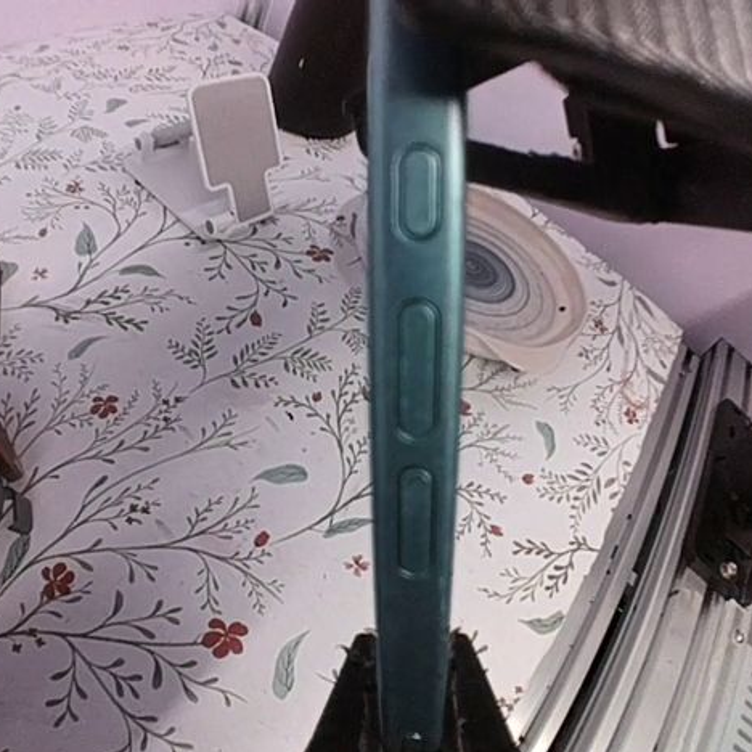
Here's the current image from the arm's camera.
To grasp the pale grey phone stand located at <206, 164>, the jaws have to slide left.
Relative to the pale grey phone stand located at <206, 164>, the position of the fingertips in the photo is lower.
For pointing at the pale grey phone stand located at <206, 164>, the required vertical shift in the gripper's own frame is up.
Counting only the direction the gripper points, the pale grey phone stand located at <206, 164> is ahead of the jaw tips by 254 millimeters.
